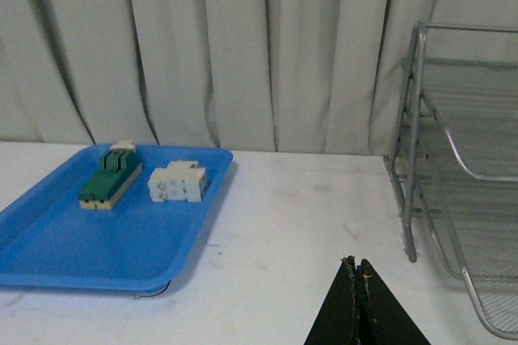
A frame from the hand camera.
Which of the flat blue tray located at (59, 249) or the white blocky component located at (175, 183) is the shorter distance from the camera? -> That's the flat blue tray.
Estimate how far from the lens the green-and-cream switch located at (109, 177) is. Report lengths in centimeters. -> Roughly 59.6cm from the viewpoint.
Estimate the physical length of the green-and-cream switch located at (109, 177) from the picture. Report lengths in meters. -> around 0.123m
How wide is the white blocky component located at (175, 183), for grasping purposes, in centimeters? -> 8.3cm
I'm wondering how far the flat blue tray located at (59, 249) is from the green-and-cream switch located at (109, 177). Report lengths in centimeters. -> Around 13.6cm, point to point.
